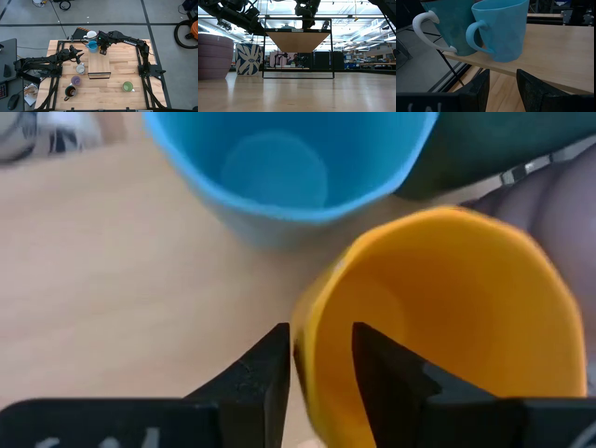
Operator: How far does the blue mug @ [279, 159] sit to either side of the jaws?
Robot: Left: 2.1 centimetres.
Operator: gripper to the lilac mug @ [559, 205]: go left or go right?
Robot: Right.
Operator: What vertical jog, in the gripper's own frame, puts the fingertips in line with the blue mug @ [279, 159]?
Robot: Up: 6.1 centimetres.
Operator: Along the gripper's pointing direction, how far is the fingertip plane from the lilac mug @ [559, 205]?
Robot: 0.7 centimetres.
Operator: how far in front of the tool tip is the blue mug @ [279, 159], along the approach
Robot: 10.2 centimetres.
